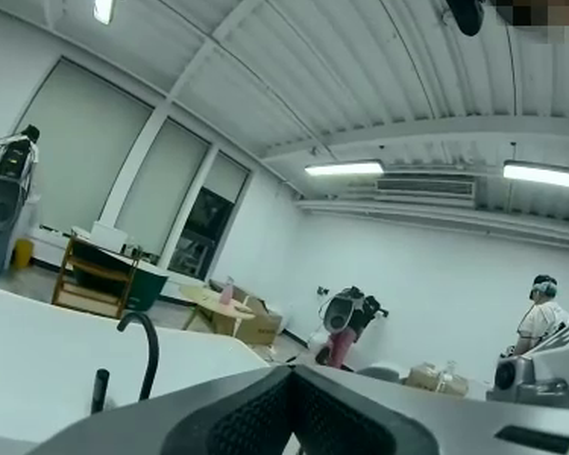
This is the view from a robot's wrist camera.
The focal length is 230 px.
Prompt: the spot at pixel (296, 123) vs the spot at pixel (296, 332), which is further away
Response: The spot at pixel (296, 332).

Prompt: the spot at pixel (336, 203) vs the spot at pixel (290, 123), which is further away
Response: The spot at pixel (336, 203).

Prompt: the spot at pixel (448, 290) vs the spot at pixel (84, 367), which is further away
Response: The spot at pixel (448, 290).

